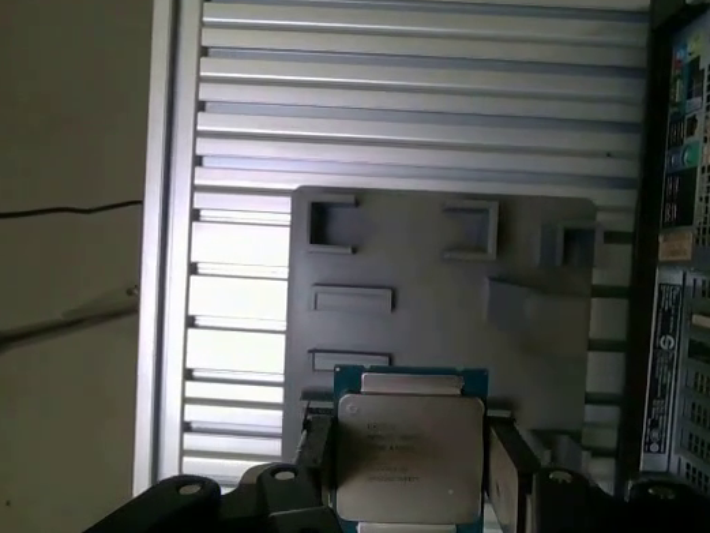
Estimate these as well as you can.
So how far is the surface at [300, 93] from the surface at [105, 381] in cm? Approx. 108.4 cm
Need depth of the surface at [300, 93] from the camera. [cm] Approx. 39.3 cm
what's the gap in depth from the surface at [205, 400] to the surface at [105, 381]
[cm] Approx. 84.5 cm
